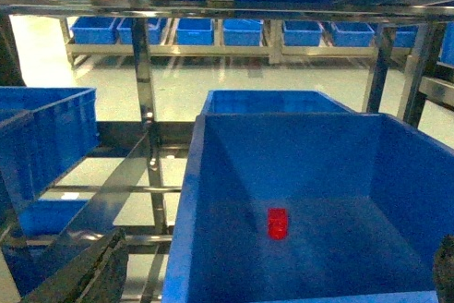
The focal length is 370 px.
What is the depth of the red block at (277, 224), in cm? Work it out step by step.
Real size ≈ 5.2 cm
Opposite edges: (277, 208), (277, 239)
Size in pixels = 239 − 208 = 31 px
Distance = focal length × real size / size in pixels = 370 × 5.2 / 31 = 62.1 cm
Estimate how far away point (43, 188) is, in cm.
74.6
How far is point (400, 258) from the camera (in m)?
0.552
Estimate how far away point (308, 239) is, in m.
0.595
